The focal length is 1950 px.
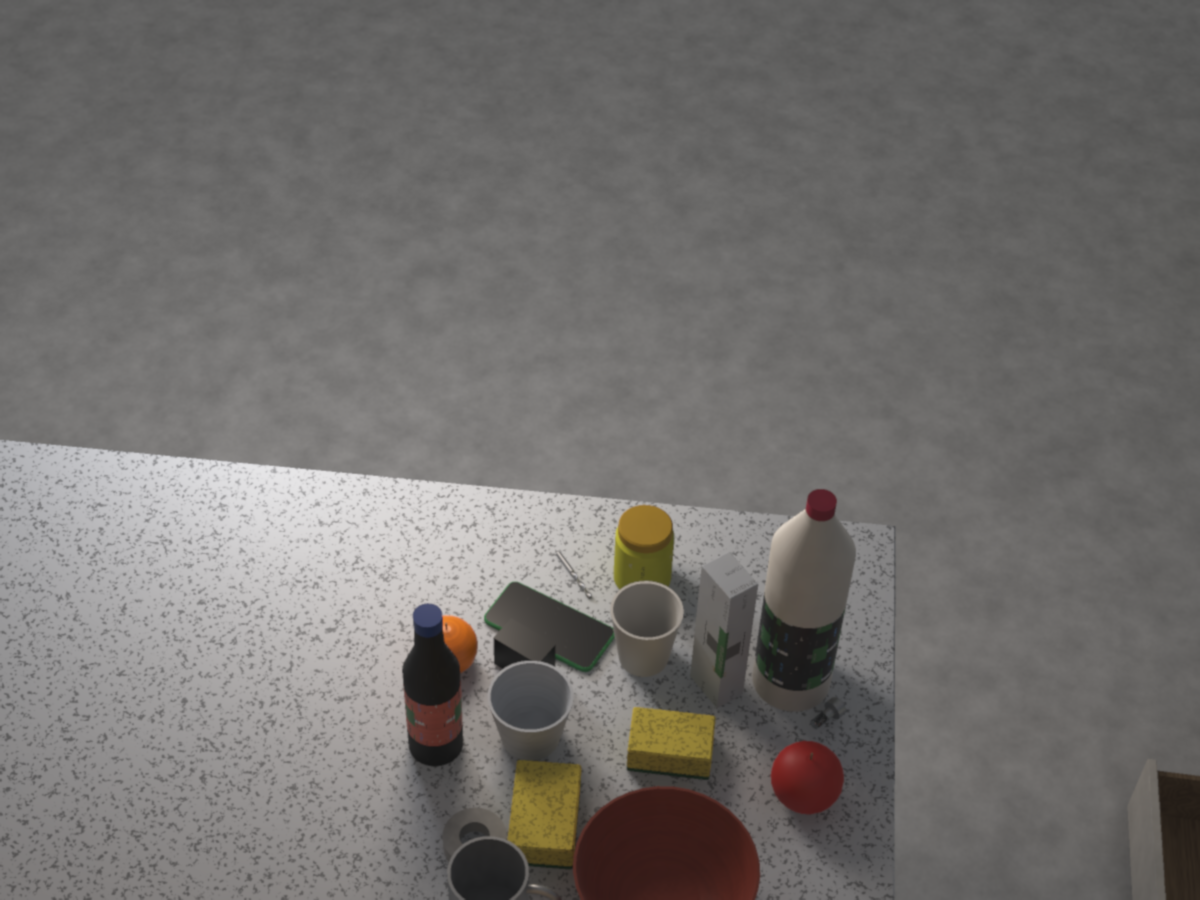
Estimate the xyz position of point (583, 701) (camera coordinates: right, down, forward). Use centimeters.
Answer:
(-1.8, 27.9, 216.4)

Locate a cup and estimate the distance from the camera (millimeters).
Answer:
[645, 626], 2210 millimeters

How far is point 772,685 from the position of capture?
84.26 inches

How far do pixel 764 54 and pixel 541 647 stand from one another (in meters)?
2.143

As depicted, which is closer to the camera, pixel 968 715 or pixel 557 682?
pixel 557 682

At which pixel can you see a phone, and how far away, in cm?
(553, 624), 222.3 cm

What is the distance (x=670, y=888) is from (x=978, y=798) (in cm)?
94.5

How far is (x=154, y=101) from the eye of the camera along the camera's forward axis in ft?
12.579

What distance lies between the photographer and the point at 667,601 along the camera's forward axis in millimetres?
2172

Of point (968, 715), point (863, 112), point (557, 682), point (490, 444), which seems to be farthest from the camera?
point (863, 112)

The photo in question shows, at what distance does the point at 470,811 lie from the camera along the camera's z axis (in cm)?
204.5

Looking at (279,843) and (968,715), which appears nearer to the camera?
(279,843)

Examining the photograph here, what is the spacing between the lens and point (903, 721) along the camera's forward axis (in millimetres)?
2909

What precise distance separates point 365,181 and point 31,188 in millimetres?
622

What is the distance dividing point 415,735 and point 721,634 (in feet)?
1.121

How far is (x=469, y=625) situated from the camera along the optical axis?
2168mm

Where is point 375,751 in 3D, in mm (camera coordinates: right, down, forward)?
(-243, 327, 2113)

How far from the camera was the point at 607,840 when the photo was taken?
2.007 metres

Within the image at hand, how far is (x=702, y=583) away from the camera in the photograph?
2057mm
